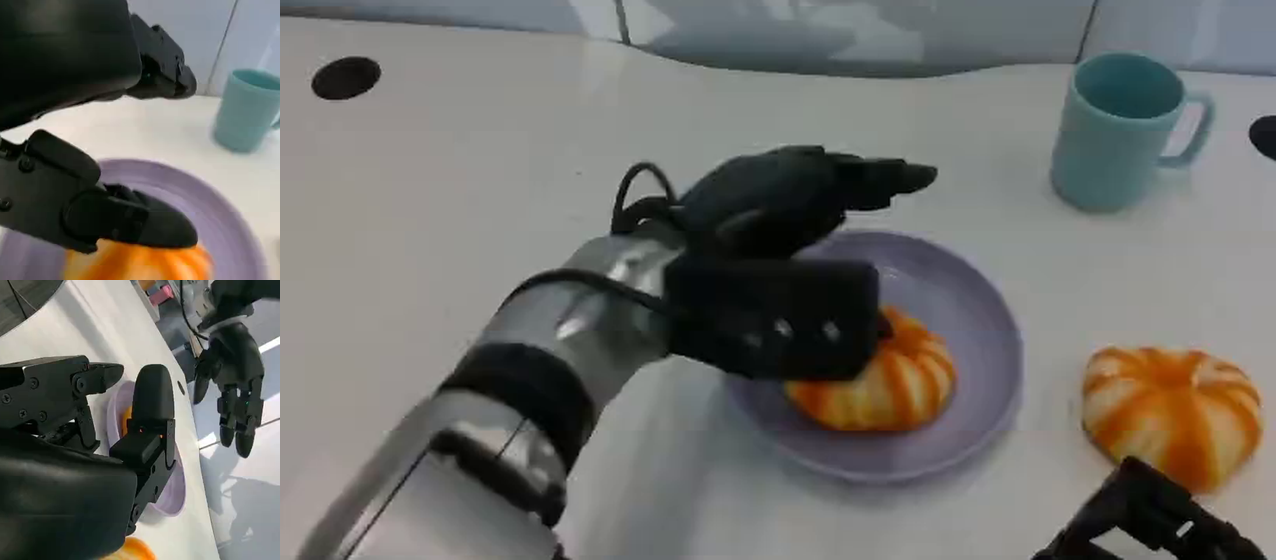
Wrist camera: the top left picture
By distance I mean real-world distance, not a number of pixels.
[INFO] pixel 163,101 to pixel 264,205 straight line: 23.7 cm
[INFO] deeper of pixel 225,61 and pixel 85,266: Pixel 225,61
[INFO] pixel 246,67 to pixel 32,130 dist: 35.0 cm
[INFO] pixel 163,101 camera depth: 43.8 cm
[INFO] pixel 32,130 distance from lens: 32.8 cm
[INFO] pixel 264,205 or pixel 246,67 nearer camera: Pixel 264,205
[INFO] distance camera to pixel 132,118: 38.2 cm
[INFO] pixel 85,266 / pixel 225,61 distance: 39.0 cm
